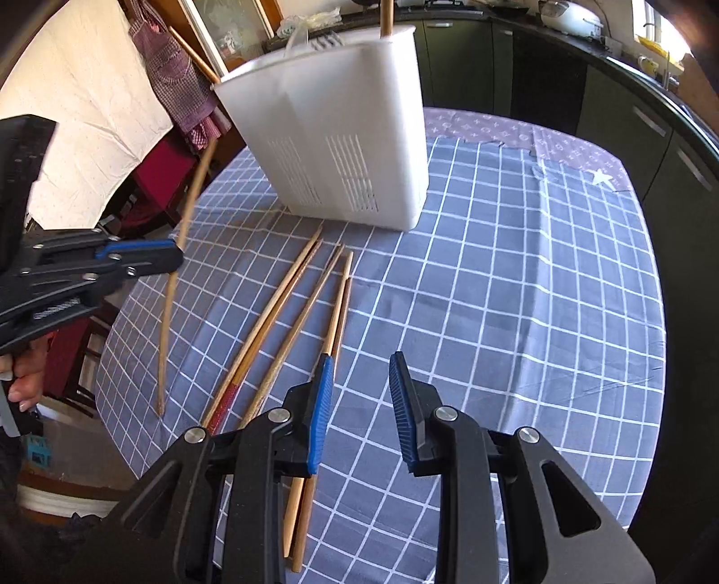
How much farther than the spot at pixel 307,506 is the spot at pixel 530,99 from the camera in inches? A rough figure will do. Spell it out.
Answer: twenty-eight inches
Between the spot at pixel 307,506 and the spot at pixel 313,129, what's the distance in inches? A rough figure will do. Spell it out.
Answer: ten inches
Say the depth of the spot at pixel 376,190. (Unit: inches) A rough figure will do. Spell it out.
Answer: eight inches
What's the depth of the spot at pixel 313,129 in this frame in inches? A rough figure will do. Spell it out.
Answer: six inches
